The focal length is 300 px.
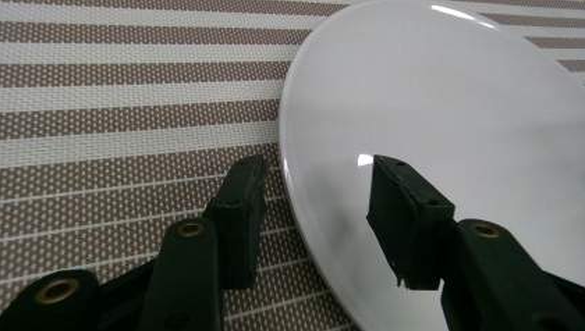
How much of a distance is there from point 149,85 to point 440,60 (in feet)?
0.507

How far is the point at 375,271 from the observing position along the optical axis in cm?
9.7

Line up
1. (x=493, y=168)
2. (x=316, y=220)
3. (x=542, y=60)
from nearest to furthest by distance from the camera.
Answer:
(x=316, y=220) < (x=493, y=168) < (x=542, y=60)

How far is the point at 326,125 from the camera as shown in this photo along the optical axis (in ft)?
0.393

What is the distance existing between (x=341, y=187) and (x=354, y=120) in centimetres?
3.7

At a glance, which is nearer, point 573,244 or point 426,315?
point 426,315

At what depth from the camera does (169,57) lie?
5.35 inches

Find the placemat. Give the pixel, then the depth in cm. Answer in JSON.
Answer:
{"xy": [123, 103], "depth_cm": 12.2}

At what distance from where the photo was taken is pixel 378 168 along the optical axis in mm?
90

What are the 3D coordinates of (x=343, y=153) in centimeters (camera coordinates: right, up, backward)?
(2.0, 0.5, -11.8)

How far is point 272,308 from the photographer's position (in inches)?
4.11

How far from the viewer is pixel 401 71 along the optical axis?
0.162 m

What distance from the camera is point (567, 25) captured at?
0.806 ft

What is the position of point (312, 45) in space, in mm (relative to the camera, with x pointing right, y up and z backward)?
(9, 51, -129)

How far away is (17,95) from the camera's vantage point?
0.370 feet

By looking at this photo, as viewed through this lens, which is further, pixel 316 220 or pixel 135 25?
pixel 135 25

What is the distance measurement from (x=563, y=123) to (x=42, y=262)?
0.256 m

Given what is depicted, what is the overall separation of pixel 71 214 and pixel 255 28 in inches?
4.63
